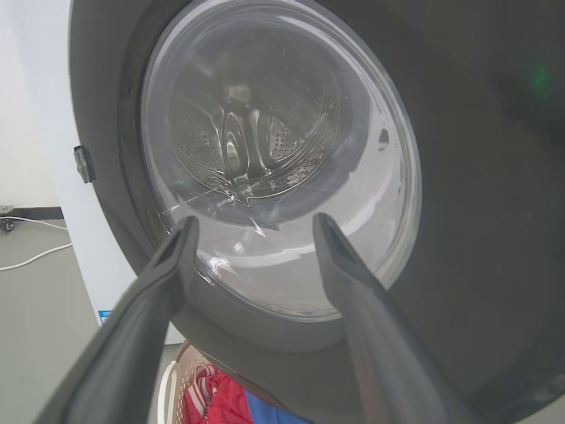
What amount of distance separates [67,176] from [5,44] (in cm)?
69.2

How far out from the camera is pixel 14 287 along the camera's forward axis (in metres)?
0.743

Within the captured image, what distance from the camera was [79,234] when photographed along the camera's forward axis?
0.442m

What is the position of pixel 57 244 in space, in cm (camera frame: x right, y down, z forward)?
(-74.5, 10.9, 90.9)

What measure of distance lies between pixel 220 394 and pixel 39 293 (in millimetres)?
621

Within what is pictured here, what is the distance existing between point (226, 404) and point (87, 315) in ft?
1.538

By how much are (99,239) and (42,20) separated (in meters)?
0.308

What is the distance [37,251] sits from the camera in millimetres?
877

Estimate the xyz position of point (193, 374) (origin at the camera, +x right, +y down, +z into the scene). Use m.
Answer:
(-0.159, 0.289, 0.508)

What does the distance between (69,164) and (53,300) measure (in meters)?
0.545

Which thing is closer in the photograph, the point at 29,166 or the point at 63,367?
the point at 63,367

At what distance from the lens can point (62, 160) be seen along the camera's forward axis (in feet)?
1.242

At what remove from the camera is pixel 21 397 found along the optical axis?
515 millimetres

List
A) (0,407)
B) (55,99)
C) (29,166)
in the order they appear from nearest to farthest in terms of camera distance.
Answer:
(55,99)
(0,407)
(29,166)

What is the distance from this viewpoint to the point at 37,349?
60.1 cm

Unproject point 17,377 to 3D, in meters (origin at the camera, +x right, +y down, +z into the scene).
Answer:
(-0.541, 0.341, 0.546)

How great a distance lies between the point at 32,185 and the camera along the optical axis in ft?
3.091

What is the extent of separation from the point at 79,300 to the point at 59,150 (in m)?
0.532

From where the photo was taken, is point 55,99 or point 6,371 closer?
point 55,99

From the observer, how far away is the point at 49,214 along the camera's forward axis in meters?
1.010

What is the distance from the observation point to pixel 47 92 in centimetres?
33.5

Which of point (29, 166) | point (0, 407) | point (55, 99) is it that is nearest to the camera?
point (55, 99)
